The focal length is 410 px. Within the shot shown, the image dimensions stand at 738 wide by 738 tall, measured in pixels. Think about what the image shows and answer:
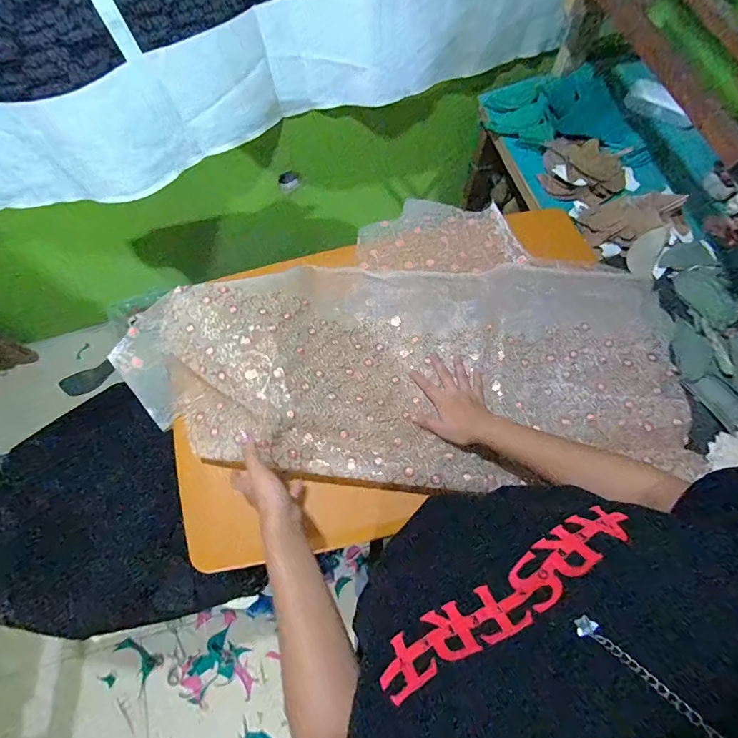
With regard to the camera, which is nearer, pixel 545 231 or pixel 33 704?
pixel 545 231

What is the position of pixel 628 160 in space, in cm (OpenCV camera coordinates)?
(55.6, -44.6, 86.9)

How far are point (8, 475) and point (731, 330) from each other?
4.311ft

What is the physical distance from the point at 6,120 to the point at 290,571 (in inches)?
35.25

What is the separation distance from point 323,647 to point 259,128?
1.011 m

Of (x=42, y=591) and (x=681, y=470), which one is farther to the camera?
(x=42, y=591)

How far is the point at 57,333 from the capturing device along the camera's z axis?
1413mm

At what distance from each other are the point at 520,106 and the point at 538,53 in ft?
0.409

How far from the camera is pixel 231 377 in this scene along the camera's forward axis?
21.67 inches

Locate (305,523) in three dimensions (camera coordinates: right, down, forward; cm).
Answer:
(-8.9, 21.7, 56.9)

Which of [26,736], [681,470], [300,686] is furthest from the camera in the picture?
[26,736]

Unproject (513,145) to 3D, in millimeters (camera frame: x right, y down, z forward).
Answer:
(328, -508, 922)

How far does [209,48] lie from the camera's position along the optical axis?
75.2 cm

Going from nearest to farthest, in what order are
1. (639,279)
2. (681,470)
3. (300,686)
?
(300,686), (681,470), (639,279)

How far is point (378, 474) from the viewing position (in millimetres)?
546

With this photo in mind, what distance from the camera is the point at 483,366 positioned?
63.9 centimetres

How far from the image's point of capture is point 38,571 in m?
0.733

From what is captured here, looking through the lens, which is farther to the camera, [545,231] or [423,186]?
[423,186]

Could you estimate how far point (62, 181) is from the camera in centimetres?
83.9

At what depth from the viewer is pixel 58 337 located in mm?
1423

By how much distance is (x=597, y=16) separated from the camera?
0.812 metres

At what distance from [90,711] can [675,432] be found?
61.37 inches

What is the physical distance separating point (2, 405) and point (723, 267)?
2054mm
